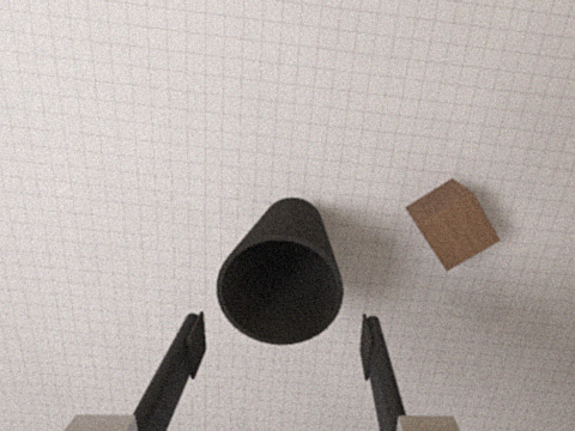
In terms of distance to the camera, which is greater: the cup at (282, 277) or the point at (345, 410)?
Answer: The point at (345, 410)
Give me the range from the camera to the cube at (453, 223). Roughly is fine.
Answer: 233 mm
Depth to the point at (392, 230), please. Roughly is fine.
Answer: 282 mm
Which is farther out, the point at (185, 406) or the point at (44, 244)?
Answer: The point at (185, 406)
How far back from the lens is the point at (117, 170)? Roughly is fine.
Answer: 285 mm
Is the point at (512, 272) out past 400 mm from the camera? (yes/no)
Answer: No
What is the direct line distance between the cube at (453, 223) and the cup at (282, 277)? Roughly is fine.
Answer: 123 mm
